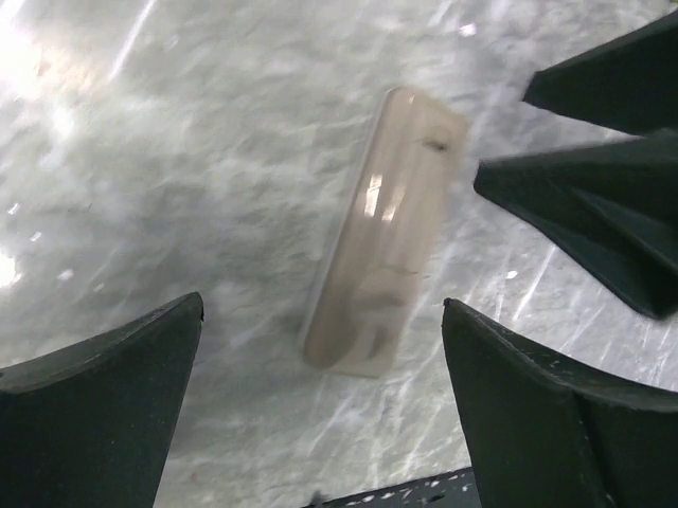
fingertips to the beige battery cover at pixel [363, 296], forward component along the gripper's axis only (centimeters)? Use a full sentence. Only counting the approach direction, the beige battery cover at pixel [363, 296] is forward of the fingertip plane by 2.1 centimeters.
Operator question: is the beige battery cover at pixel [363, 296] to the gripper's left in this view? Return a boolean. false
